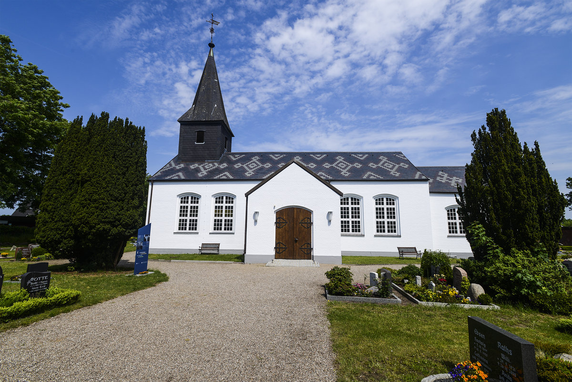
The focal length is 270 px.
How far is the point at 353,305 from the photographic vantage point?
290 inches

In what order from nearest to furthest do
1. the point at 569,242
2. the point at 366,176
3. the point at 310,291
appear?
the point at 310,291, the point at 366,176, the point at 569,242

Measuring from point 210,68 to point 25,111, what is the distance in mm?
14789

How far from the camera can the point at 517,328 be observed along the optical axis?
5.60 meters

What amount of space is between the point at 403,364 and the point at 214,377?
2874 millimetres

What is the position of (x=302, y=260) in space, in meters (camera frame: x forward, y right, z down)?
(14.71, 0.91, 3.87)

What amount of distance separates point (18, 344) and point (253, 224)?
1117 centimetres

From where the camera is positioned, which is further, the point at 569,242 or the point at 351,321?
the point at 569,242

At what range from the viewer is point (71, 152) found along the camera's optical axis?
11.4 meters

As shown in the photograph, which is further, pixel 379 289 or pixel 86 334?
pixel 379 289

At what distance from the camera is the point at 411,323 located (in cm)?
589

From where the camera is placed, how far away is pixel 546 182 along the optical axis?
8.93m

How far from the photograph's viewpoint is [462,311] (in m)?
6.74

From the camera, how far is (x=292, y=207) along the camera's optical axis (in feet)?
51.1

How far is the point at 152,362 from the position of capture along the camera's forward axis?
13.6 feet

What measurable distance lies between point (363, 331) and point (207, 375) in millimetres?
3168

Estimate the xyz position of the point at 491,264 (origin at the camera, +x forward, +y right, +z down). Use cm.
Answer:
(844, 654, 233)

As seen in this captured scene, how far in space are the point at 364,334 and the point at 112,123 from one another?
1314cm

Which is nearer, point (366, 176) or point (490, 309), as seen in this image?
point (490, 309)

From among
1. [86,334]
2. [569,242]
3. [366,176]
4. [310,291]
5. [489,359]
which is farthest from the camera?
[569,242]

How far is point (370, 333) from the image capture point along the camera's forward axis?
5.32 m

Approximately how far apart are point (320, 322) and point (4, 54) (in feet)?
98.2

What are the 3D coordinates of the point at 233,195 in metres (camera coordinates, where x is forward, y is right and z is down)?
(20.42, -4.05, 0.35)
